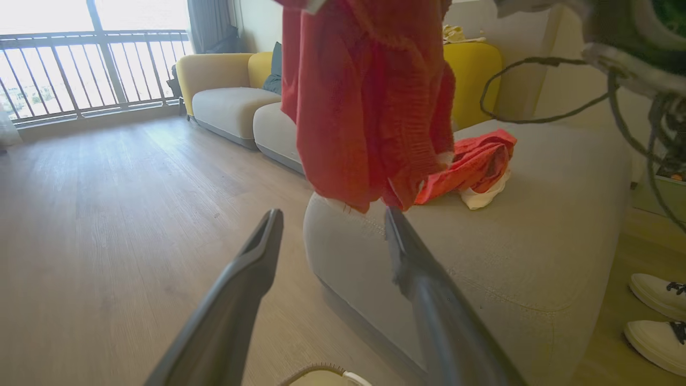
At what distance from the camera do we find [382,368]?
23.13 inches

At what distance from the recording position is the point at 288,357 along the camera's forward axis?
0.614 meters

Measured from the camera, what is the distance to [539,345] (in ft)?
1.071

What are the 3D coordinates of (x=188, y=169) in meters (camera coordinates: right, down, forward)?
(-0.957, -0.099, 1.642)

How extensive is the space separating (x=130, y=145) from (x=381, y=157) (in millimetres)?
2645

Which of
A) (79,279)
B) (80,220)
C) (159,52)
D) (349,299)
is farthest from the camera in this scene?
(159,52)

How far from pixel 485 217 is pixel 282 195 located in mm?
1035

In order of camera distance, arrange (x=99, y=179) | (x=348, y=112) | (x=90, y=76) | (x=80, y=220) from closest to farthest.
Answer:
(x=348, y=112)
(x=80, y=220)
(x=99, y=179)
(x=90, y=76)

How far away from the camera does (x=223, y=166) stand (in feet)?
5.467

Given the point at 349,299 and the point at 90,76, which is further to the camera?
the point at 90,76

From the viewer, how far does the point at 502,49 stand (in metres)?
1.242

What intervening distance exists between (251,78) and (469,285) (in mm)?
2751

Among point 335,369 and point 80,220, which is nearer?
point 335,369

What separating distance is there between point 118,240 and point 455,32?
175.5cm

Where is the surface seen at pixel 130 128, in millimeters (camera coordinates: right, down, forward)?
(-2154, -585, 2628)

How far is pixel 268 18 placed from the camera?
8.487ft

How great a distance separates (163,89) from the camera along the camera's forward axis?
305.9cm

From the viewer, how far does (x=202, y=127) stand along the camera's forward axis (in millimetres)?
2527

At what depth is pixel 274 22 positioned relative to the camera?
8.324 ft

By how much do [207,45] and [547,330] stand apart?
3.718 metres

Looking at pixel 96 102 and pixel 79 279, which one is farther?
pixel 96 102

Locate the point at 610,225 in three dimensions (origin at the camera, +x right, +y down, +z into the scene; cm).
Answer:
(53.0, 7.9, 48.9)

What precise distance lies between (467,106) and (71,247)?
177.7 centimetres
